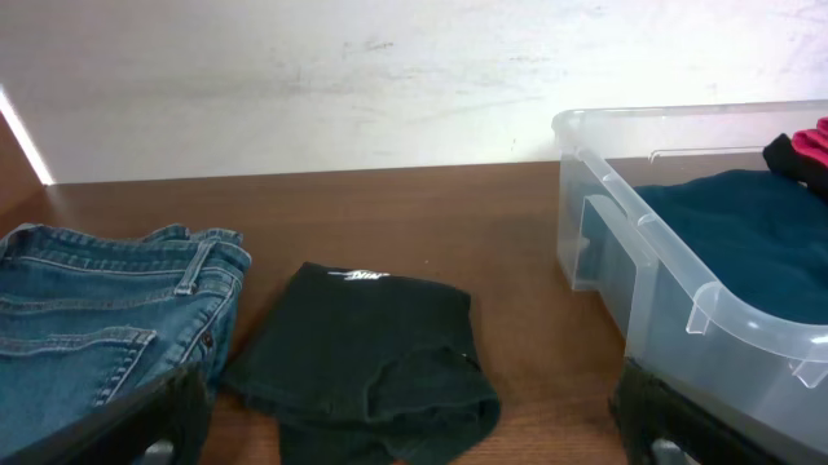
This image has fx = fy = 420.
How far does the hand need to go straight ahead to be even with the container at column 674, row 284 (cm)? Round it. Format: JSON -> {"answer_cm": 9}
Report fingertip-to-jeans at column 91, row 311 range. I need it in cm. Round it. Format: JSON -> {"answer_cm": 34}
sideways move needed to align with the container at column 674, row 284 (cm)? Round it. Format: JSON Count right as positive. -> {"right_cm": 12}
